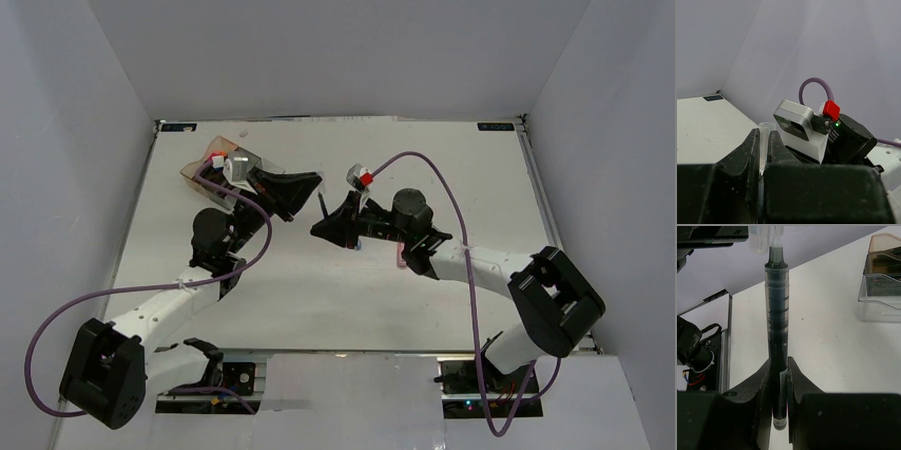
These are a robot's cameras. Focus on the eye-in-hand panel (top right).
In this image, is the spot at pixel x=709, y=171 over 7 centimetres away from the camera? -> no
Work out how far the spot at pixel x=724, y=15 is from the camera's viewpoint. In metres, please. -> ~0.67 metres
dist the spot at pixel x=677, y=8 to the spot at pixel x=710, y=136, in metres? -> ~0.40 metres
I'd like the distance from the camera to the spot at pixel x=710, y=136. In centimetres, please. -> ~60 centimetres
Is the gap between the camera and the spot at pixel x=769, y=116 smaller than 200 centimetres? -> yes
